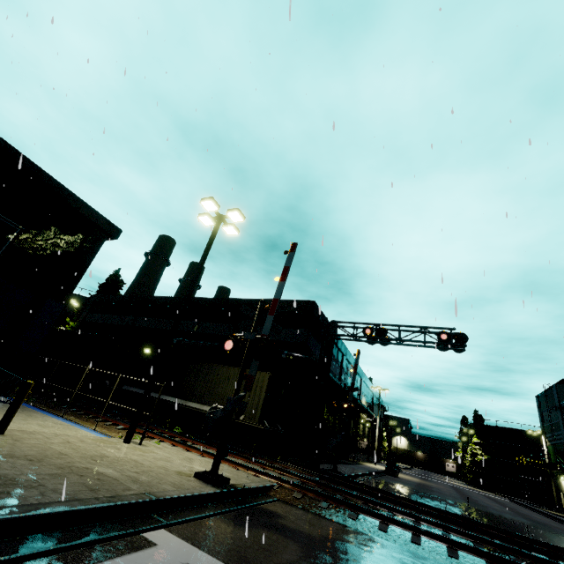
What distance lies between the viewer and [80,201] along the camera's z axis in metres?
16.6

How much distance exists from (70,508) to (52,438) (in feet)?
16.4

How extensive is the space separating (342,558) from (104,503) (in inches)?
172

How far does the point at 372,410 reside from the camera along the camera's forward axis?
4628cm

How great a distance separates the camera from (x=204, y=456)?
10.5 metres

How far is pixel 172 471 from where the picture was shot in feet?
23.6

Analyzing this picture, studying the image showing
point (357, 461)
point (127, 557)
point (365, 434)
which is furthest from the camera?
point (365, 434)

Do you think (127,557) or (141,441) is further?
(141,441)

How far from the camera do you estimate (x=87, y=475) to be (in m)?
5.33

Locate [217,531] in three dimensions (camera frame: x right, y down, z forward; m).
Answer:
(-1.16, 4.46, 5.04)

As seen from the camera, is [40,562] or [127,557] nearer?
[40,562]

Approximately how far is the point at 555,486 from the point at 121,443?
2227 inches

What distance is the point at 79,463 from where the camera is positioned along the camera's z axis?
589 centimetres

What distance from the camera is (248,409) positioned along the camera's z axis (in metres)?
15.3

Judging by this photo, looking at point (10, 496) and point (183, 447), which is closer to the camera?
point (10, 496)

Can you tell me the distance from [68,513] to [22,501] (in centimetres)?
59

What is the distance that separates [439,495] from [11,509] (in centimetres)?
2824

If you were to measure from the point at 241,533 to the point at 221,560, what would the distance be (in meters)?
1.29

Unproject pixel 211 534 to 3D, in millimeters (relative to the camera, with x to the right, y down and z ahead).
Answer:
(-1223, 4354, 4863)

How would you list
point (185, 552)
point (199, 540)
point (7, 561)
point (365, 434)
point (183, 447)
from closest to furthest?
point (7, 561)
point (185, 552)
point (199, 540)
point (183, 447)
point (365, 434)

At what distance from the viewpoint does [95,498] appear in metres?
4.32

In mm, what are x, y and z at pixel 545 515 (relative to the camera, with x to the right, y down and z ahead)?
(27201, 24113, 29062)

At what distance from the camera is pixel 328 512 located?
7750 mm
